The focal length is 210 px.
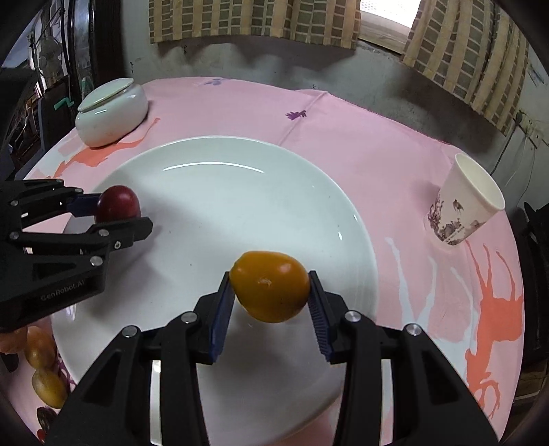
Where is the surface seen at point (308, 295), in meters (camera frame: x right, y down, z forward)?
(0.019, 0.037, 0.105)

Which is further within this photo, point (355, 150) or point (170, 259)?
point (355, 150)

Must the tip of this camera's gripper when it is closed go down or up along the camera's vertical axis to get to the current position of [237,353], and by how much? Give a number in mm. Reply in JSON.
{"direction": "down", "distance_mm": 46}

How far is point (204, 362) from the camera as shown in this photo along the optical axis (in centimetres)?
6.1

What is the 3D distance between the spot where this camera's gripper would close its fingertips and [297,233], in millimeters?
49

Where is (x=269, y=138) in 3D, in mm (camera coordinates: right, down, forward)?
(-3, -101, 235)

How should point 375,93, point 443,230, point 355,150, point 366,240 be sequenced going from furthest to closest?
1. point 375,93
2. point 355,150
3. point 443,230
4. point 366,240

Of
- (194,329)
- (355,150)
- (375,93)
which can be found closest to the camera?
(194,329)

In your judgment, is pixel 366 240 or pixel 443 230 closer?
pixel 366 240

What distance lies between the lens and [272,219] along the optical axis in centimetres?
17.1

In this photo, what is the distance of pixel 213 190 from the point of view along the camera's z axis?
0.608 ft

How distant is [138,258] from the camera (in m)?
0.15

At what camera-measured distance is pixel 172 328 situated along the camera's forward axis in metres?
0.07

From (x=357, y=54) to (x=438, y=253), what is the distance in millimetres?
730

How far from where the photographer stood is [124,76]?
849mm

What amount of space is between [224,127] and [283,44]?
2.146 feet

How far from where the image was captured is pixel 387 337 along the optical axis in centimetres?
6.6

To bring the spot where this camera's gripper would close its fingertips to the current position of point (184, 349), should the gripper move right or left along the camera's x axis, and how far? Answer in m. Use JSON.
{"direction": "left", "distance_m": 0.030}

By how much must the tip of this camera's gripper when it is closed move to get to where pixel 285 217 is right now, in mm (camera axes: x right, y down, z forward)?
(10, -42, 42)

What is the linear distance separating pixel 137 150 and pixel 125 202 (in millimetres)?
147

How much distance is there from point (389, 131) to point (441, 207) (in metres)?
0.18

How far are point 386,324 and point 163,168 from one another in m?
0.24

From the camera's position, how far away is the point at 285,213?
0.17m

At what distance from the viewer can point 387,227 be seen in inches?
7.03

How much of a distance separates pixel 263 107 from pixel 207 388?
33.8cm

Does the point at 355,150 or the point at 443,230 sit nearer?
the point at 443,230

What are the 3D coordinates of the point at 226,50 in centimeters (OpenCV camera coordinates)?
(-19.3, -74.1, 66.2)
